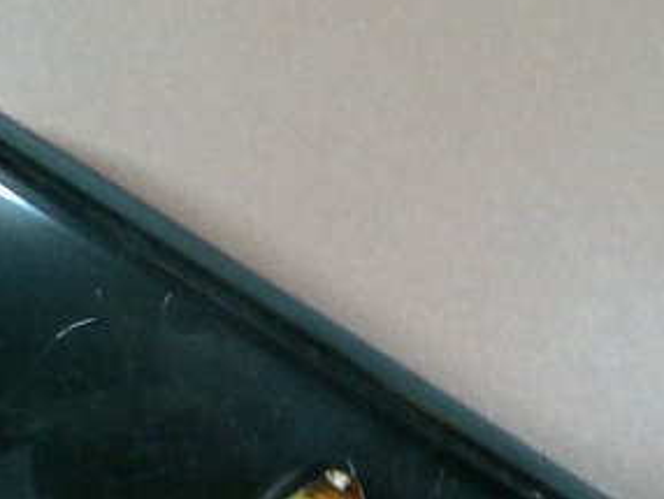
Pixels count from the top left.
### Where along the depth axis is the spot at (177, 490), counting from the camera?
Roughly 9.6 inches.

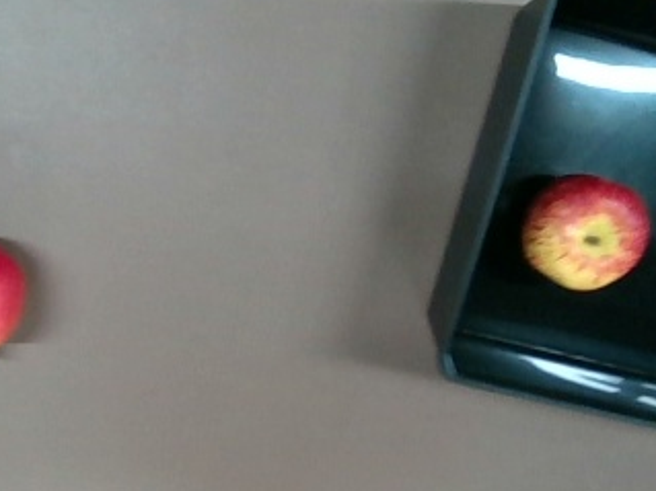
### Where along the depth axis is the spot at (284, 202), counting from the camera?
Roughly 22.2 inches.

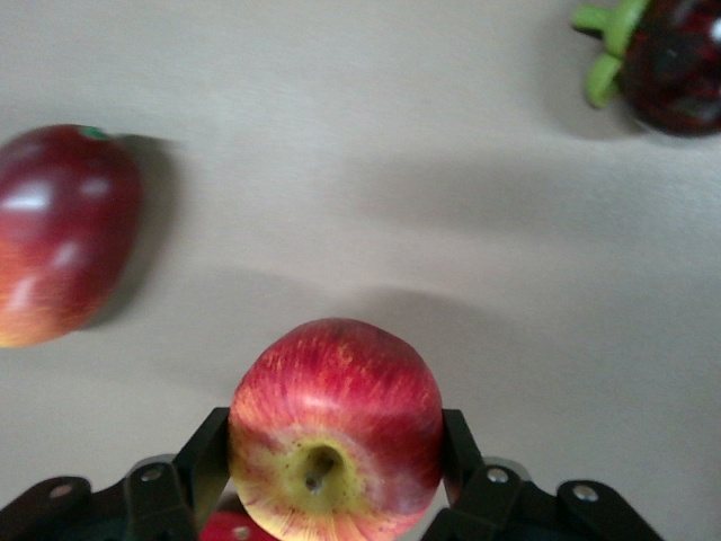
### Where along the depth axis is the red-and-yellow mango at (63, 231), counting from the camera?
Roughly 7.0 inches.

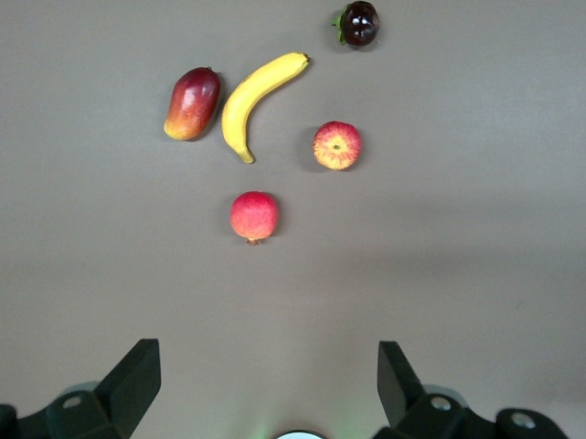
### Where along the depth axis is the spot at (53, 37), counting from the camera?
Roughly 23.9 inches.

